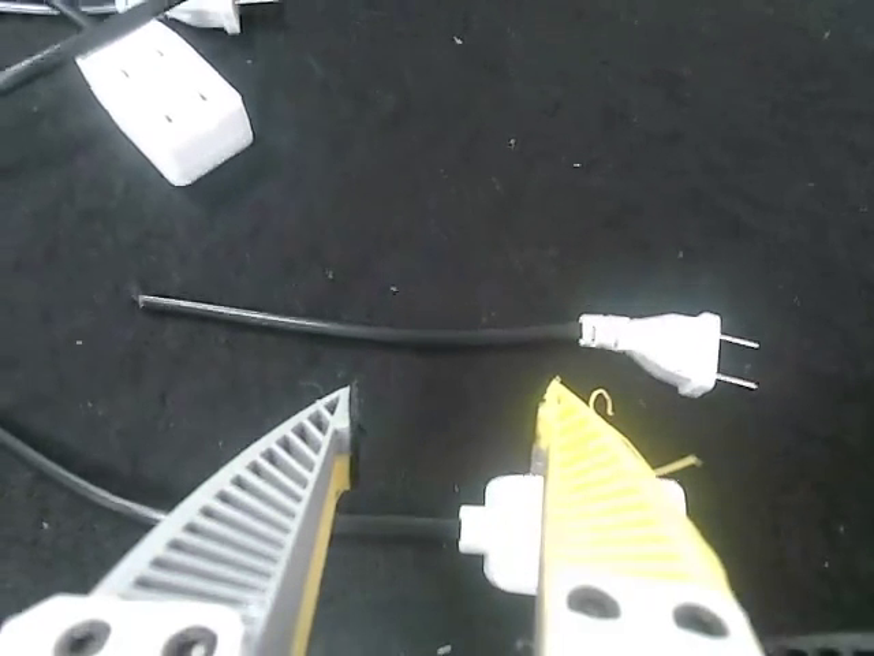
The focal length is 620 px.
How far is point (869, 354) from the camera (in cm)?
19.4
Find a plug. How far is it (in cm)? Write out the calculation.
Location: (675, 347)
Edges: (668, 315), (669, 383)
Size in the image = sqrt((669 - 668)^2 + (383 - 315)^2) = 68 px
True size ≈ 2.0 cm
Distance = focal length * true size / size in the image = 620 * 2.0 / 68 = 18.2 cm
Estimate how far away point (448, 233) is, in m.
0.200
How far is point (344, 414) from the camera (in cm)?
11.9
